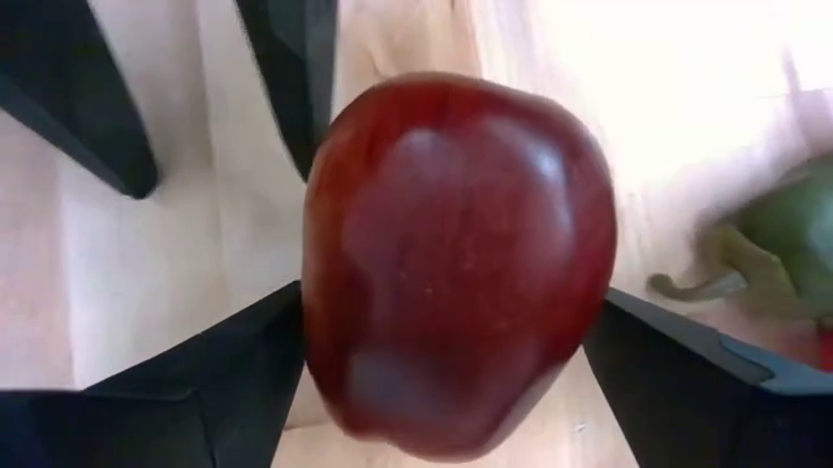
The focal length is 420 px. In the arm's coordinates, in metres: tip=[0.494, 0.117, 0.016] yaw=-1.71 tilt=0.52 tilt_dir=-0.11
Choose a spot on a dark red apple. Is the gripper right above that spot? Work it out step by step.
Dark red apple: pixel (456, 247)
Where the gripper would land: (454, 303)
Offset right in the picture ≈ -0.003 m
Offset up in the picture ≈ 0.009 m
Picture right, in the arm's axes = (cos(yaw), sin(yaw)) = (cos(-1.71), sin(-1.71)) = (-0.139, -0.990)
Picture up, in the arm's axes = (-sin(yaw), cos(yaw)) = (0.990, -0.139)
Move = offset right · picture right + offset up · picture up = -0.003 · (-0.139, -0.990) + 0.009 · (0.990, -0.139) = (0.009, 0.002) m
Target = tip + move = (0.494, 0.117) + (0.009, 0.002) = (0.503, 0.119) m
Length of the move = √(0.009² + 0.002²) = 0.009 m
Lined up (within 0.02 m)? 0.009 < 0.02, so yes
